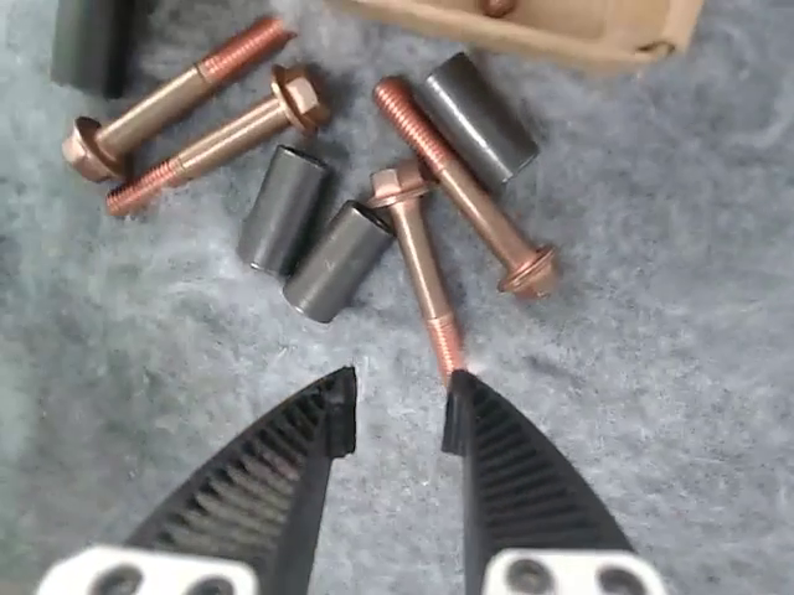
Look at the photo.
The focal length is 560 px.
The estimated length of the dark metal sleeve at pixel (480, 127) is 3 centimetres.
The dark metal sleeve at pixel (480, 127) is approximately 2 centimetres in width.
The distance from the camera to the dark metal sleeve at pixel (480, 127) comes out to 15 centimetres.
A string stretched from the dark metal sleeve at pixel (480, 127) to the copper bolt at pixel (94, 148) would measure 11 centimetres.
